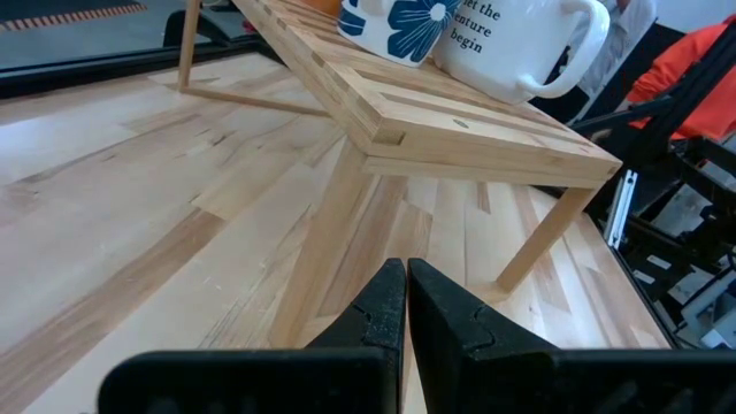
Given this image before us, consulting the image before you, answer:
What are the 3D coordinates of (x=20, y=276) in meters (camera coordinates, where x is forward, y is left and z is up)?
(0.210, 0.200, -0.038)

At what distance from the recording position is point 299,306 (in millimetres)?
213

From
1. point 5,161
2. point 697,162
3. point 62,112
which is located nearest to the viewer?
point 5,161

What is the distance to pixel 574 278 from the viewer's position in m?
0.47

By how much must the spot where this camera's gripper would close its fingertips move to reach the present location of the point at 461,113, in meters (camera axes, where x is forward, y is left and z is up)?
(0.102, -0.041, 0.074)

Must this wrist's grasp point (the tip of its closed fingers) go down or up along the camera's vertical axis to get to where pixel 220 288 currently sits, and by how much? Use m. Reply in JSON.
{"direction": "down", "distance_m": 0.035}

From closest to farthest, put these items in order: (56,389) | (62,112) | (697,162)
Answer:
(56,389), (62,112), (697,162)

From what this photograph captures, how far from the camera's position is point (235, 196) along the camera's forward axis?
351 millimetres

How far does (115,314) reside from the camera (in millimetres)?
215

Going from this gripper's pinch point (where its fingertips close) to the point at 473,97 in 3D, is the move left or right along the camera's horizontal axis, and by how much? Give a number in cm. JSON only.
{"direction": "right", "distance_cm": 6.2}

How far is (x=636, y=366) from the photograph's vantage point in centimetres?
3.5

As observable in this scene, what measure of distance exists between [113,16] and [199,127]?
3.44 m

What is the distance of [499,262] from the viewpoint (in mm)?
441

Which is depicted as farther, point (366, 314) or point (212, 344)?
point (212, 344)

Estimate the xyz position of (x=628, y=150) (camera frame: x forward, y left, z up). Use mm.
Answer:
(700, -489, 114)

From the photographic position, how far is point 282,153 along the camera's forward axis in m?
0.46

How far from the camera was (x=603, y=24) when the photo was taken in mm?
246

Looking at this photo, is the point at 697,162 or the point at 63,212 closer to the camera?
the point at 63,212

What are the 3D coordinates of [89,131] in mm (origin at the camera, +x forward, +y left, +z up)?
(342, 262, 73)

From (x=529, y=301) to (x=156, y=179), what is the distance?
0.38m

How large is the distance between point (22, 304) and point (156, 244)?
3.22 inches

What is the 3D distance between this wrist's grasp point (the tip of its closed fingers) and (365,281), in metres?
0.22

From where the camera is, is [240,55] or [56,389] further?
[240,55]

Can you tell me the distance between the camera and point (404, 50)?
0.25 metres

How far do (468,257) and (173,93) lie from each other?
1.365 feet

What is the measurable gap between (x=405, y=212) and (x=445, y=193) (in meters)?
0.12

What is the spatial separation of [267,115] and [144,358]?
0.54 meters
